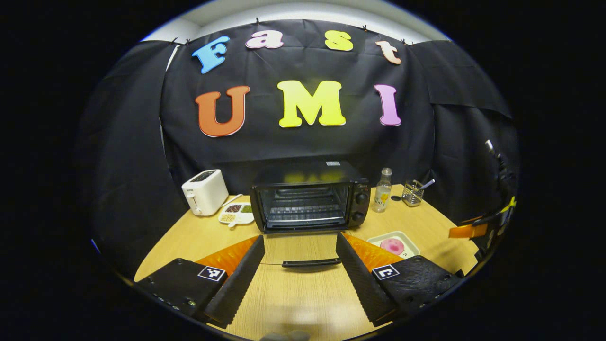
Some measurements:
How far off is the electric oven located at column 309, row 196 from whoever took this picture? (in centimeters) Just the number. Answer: 57.7
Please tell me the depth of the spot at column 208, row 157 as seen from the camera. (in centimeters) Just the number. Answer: 69.9
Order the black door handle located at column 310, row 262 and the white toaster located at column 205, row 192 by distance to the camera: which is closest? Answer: black door handle
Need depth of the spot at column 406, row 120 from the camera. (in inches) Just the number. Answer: 28.0
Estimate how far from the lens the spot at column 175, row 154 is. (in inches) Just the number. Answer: 25.5
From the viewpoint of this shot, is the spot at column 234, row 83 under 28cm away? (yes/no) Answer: No.
